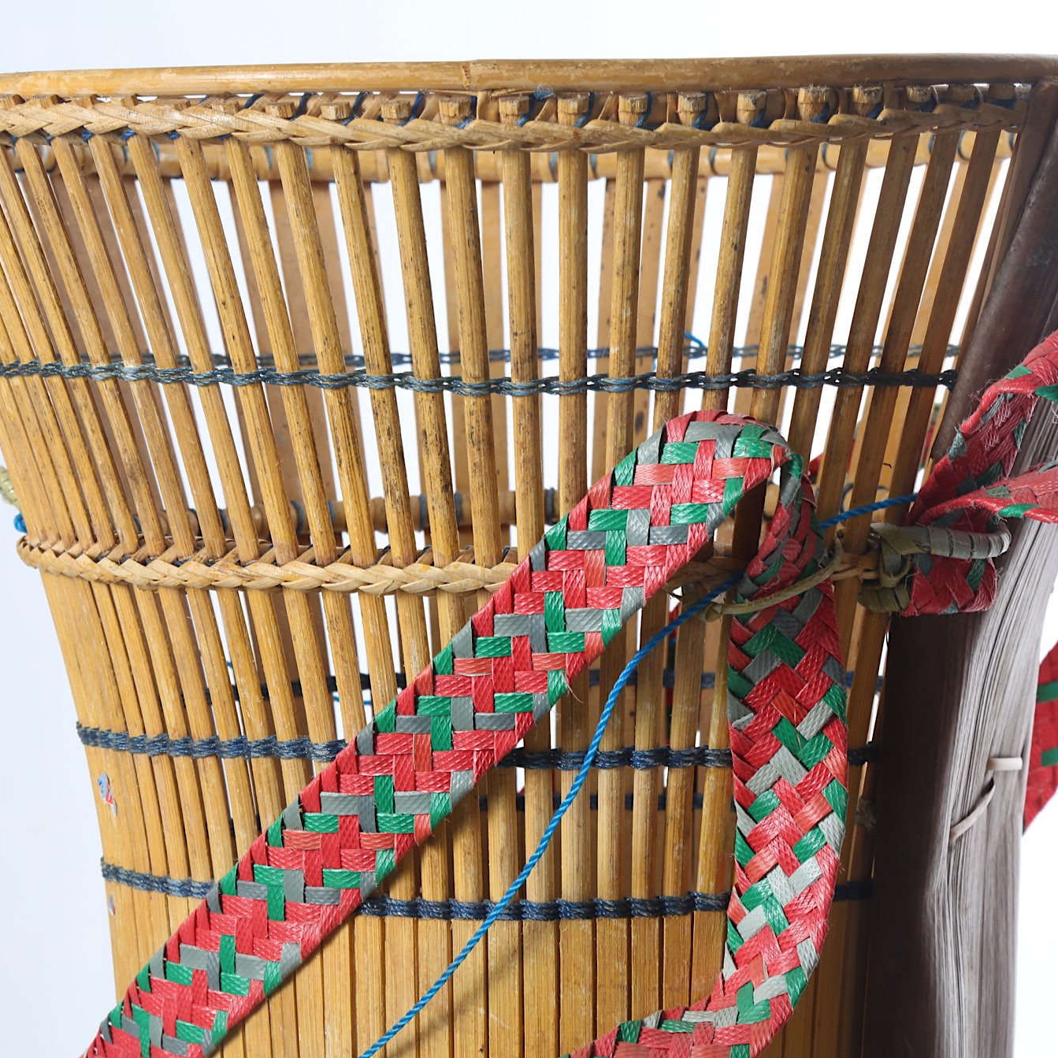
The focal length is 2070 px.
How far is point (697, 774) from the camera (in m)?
0.720
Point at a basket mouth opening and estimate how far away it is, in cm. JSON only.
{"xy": [499, 78], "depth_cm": 60.8}
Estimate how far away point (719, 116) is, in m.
0.617
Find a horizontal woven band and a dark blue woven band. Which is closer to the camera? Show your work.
Horizontal woven band: pixel (414, 134), depth ≈ 61.3 cm
Dark blue woven band: pixel (329, 750), depth ≈ 72.0 cm
Depths: 61.3 < 72.0
Closer: horizontal woven band
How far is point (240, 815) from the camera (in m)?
0.741
